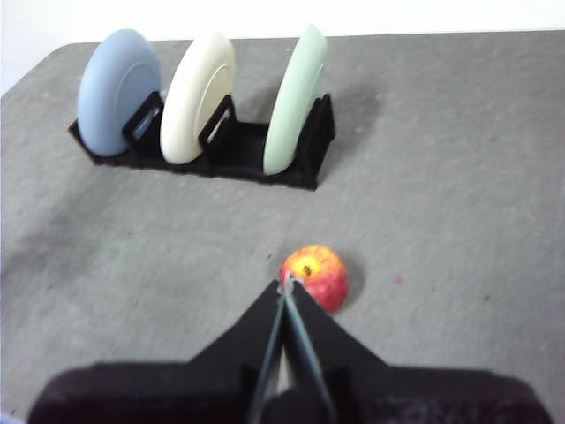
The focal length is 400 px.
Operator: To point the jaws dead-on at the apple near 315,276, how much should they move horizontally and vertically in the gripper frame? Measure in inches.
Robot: 1.1 right; 5.3 down
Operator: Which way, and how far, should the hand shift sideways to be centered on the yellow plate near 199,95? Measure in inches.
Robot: 4.4 left
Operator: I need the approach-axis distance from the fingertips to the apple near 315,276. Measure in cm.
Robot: 23.6
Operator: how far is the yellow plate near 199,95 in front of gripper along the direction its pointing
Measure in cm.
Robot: 40.4
